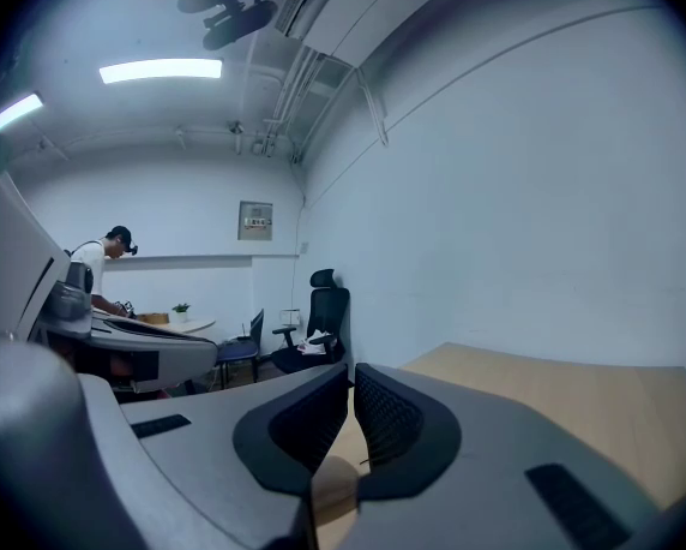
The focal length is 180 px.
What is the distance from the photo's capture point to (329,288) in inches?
67.61

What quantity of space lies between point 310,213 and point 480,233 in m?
2.06

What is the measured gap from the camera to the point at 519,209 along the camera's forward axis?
0.48 metres

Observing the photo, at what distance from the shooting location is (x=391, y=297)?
110.2 cm

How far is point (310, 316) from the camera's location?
1.78 meters

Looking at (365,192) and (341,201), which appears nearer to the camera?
(365,192)

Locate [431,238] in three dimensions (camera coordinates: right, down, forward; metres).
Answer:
(0.445, -0.186, 0.847)

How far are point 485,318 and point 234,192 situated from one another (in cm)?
277.8

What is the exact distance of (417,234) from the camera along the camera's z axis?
3.000 ft

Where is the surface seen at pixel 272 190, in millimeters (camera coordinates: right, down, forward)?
(-987, -1171, 2329)

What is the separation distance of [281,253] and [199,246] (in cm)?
103.1

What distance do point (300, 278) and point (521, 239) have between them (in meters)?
2.32

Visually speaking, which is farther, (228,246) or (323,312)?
(228,246)

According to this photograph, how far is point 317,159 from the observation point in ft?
6.81

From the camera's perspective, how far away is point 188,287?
6.022 feet

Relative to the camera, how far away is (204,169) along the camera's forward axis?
1.86 metres

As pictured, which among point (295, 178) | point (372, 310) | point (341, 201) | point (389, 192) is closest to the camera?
point (389, 192)

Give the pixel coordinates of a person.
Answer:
(97,263)
